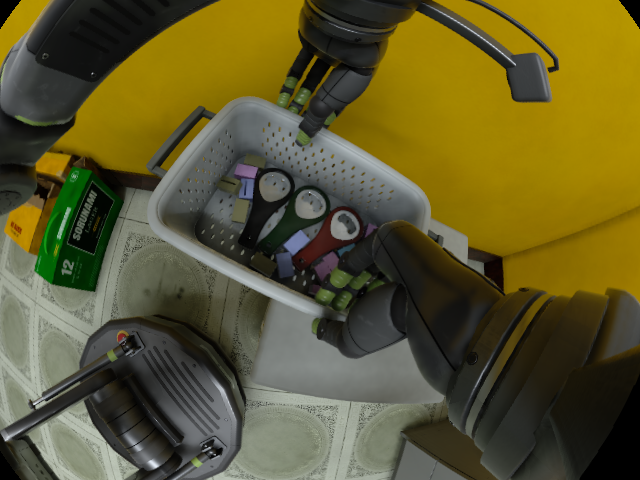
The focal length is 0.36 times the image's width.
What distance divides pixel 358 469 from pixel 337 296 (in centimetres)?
103.5

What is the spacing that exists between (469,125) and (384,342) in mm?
420

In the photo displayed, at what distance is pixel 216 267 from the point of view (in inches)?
6.25

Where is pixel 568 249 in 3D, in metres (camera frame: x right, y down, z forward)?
(1.050, 0.040, 0.567)

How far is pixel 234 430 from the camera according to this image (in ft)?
1.336

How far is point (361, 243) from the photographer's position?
15.7 cm

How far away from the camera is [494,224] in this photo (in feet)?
2.151

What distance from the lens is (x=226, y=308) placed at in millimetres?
714

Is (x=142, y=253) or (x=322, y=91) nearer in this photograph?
(x=322, y=91)

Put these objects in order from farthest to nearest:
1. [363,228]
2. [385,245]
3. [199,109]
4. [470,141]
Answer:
[470,141] > [363,228] > [199,109] > [385,245]

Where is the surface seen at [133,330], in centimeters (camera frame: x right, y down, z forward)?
(-46.3, 22.5, 41.1)

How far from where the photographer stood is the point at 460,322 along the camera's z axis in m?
0.062

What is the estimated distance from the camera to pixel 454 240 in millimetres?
435

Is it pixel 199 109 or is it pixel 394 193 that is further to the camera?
pixel 394 193

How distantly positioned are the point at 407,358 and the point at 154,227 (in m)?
0.401

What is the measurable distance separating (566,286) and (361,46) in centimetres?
113.6

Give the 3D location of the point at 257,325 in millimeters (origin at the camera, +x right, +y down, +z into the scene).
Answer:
(-211, 289, 725)

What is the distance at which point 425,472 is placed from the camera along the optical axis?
461 mm

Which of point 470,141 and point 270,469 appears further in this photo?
point 270,469

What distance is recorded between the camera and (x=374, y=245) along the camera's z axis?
0.132 meters

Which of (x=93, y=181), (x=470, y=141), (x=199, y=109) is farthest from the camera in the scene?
(x=93, y=181)

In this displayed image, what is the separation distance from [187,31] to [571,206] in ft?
3.430

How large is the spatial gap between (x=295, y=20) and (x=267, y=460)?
119.2cm
